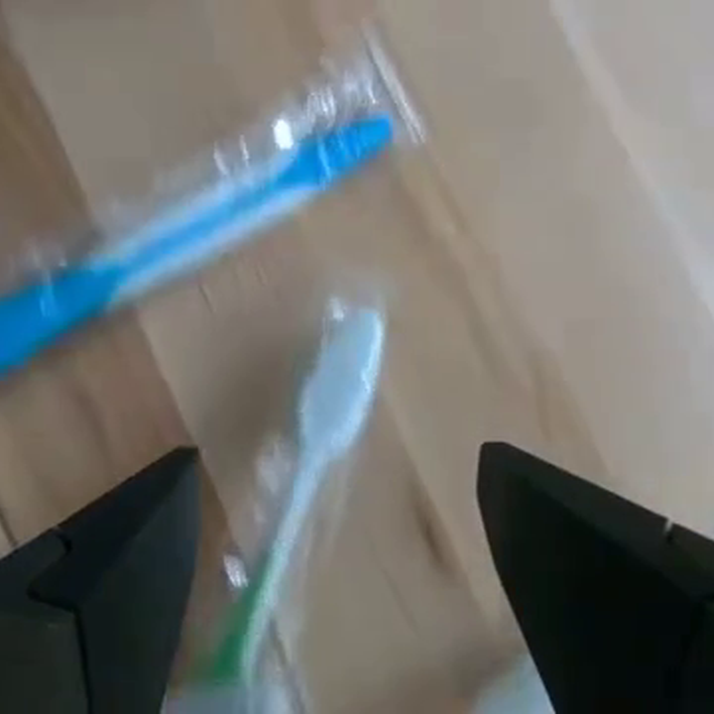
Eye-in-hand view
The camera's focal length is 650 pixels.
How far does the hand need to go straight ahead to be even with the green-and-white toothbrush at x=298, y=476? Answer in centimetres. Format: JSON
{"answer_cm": 2.6}
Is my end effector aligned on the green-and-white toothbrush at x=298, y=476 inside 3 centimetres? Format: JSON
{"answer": true}
